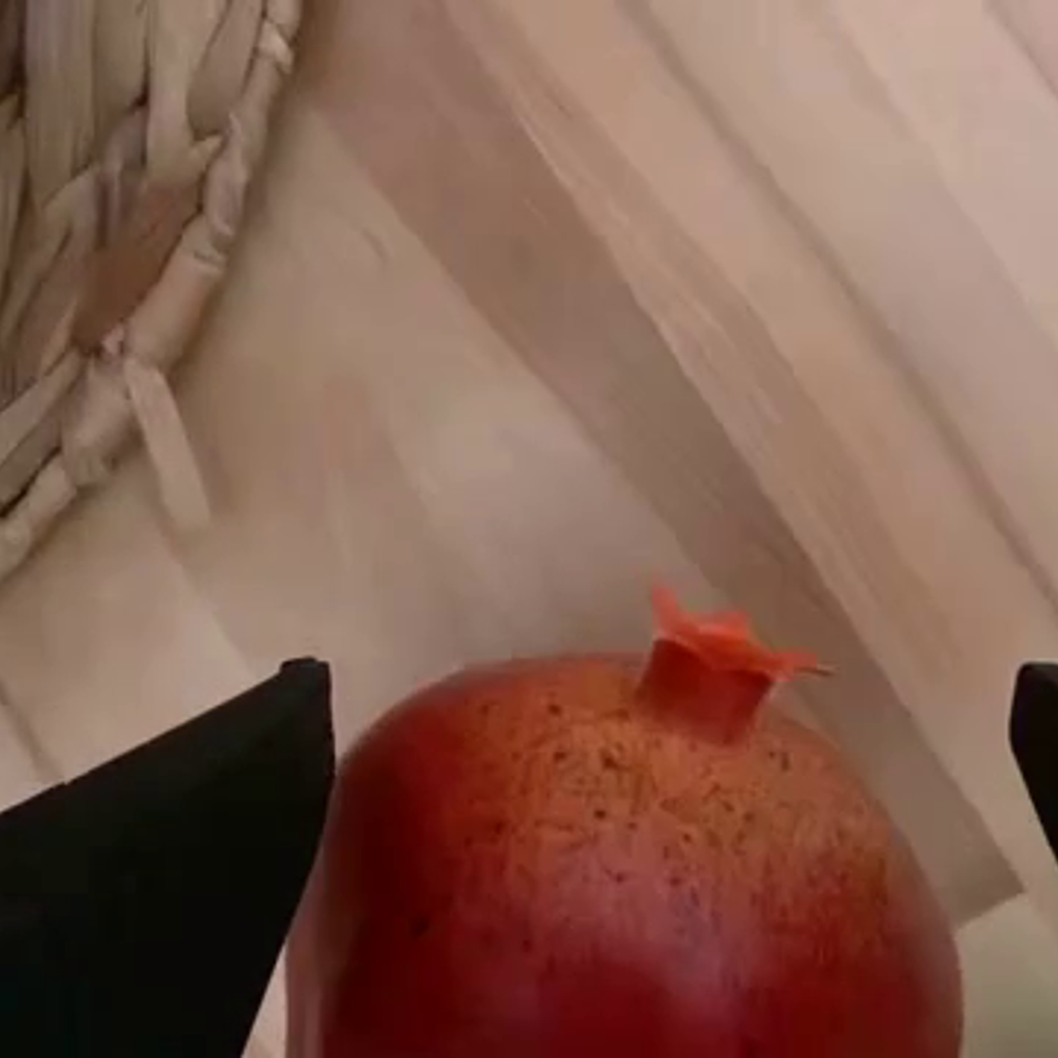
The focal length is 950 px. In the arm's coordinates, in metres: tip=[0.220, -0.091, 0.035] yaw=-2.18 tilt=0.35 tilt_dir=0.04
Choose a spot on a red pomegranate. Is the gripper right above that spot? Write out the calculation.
Red pomegranate: at (636, 865)
Where the gripper would land: (688, 695)
Offset right in the image: about -0.003 m
Offset up in the image: about -0.010 m
Image right, in the arm's axes = (cos(yaw), sin(yaw)) = (cos(-2.18), sin(-2.18)) = (-0.572, -0.820)
Image up, in the arm's axes = (-sin(yaw), cos(yaw)) = (0.820, -0.572)
Move = offset right * image right + offset up * image up = -0.003 * (-0.572, -0.820) + (-0.010) * (0.820, -0.572) = (-0.006, 0.008) m
New position = tip + move = (0.220, -0.091) + (-0.006, 0.008) = (0.214, -0.083) m
Length of the move = sqrt((-0.006)^2 + 0.008^2) = 0.010 m
Lined up (within 0.02 m)? 0.010 < 0.02, so yes
